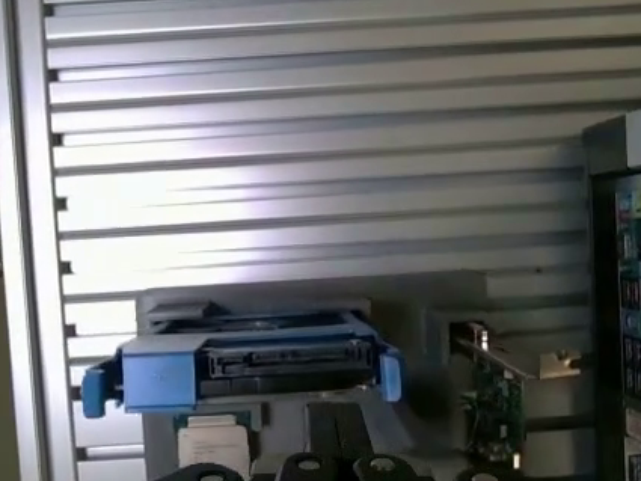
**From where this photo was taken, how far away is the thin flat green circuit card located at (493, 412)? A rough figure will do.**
About 12 inches.

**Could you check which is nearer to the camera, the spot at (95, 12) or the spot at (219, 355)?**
The spot at (219, 355).

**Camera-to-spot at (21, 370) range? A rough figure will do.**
About 14 inches.

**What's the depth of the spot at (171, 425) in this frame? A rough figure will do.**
About 14 inches.

